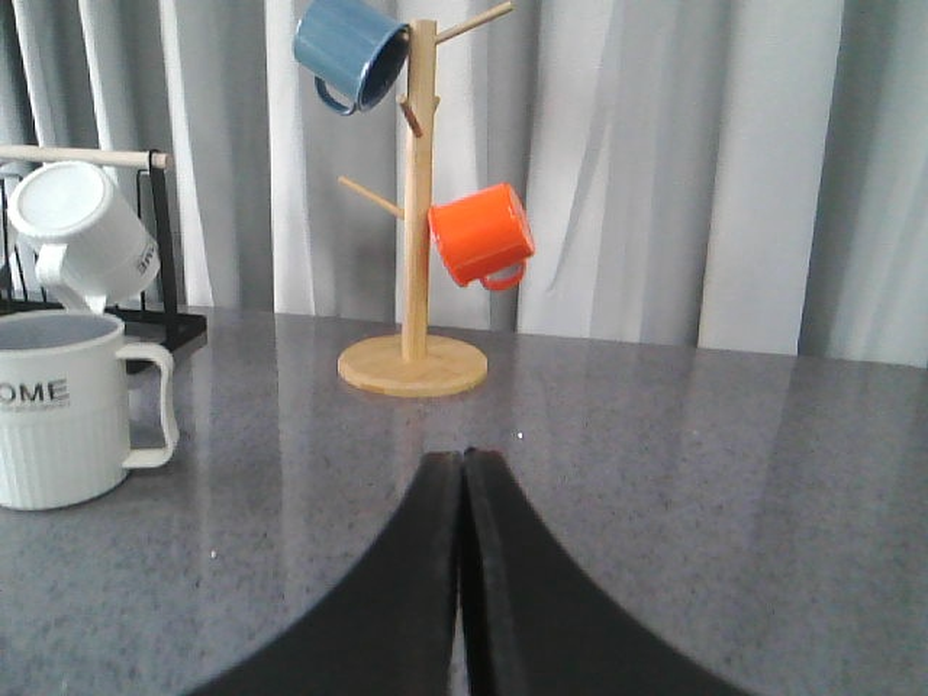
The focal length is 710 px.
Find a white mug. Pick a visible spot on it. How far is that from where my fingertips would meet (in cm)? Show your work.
Where the fingertips would meet: at (477, 527), depth ≈ 11.7 cm
White mug: at (65, 450), depth ≈ 40.0 cm
Forward = object depth - fingertip depth = 40.0 - 11.7 = 28.3 cm
Right of the fingertips ≈ -22.1 cm
Down from the fingertips ≈ 3.4 cm
Total distance = √(forward² + right² + down²) = √(28.3² + (-22.1)² + 3.4²) = 36.1 cm
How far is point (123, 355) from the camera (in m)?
0.413
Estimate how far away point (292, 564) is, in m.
0.372
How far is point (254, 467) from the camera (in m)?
0.463
